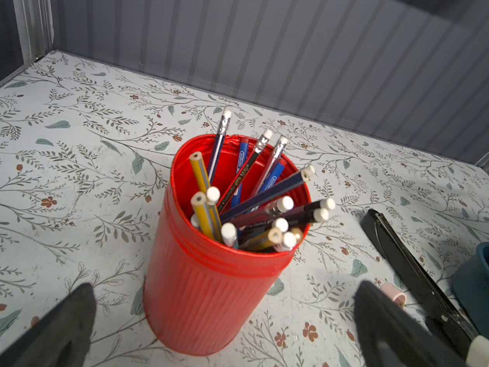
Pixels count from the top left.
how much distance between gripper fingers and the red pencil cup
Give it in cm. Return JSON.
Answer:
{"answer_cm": 6.9}
